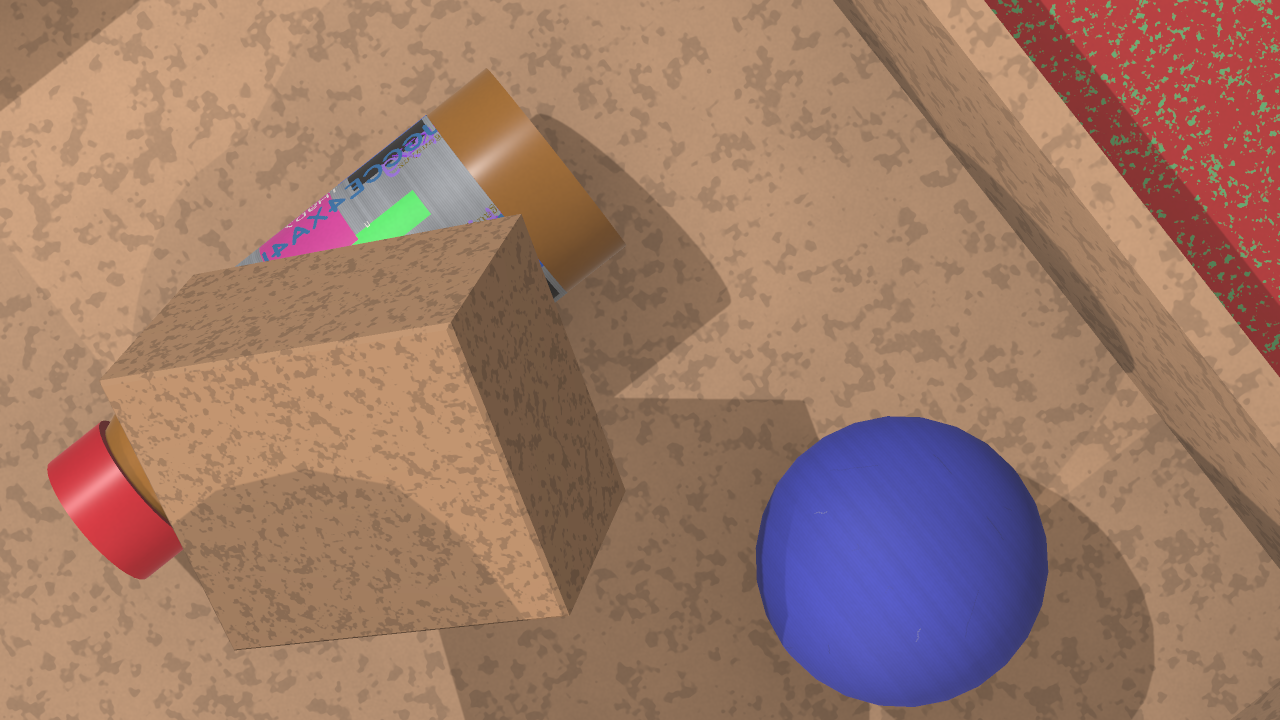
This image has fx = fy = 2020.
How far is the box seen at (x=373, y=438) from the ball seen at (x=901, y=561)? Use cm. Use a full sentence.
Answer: The actual distance between the box seen at (x=373, y=438) and the ball seen at (x=901, y=561) is close to 10.2 cm.
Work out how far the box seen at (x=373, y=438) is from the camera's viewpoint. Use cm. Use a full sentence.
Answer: Relative to the camera, the box seen at (x=373, y=438) sits at a depth of 32.8 cm.
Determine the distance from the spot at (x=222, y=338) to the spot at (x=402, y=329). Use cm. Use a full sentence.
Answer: The Euclidean distance from the spot at (x=222, y=338) to the spot at (x=402, y=329) measures 3.8 cm.
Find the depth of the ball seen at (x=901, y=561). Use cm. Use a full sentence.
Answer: The z-distance from the camera to the ball seen at (x=901, y=561) is 36.8 cm.
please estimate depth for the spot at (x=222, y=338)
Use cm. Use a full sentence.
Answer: Seen from the camera, the spot at (x=222, y=338) lies at a depth of 33.7 cm.
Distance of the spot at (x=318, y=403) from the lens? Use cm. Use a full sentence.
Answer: The spot at (x=318, y=403) lies at roughly 32.7 cm from the camera.
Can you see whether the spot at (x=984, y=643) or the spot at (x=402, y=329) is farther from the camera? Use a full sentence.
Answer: Of the spot at (x=984, y=643) and the spot at (x=402, y=329), the one sitting further away is the spot at (x=984, y=643).
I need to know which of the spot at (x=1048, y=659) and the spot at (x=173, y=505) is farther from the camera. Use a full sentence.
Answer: Checking the spot at (x=1048, y=659) against the spot at (x=173, y=505), the farther from the camera turns out to be the spot at (x=1048, y=659).
